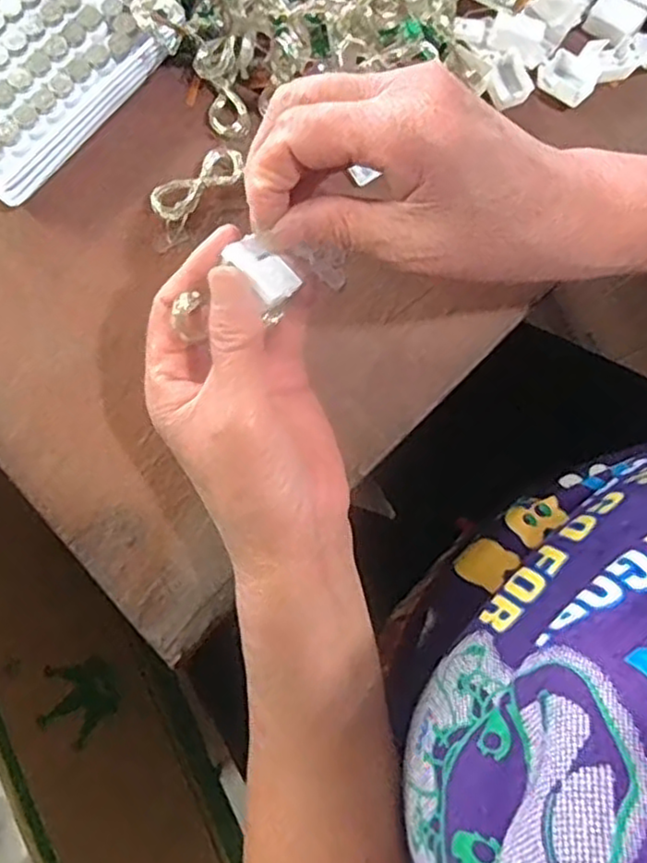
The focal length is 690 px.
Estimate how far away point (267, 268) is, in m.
0.253
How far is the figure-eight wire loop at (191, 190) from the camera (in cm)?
34.0
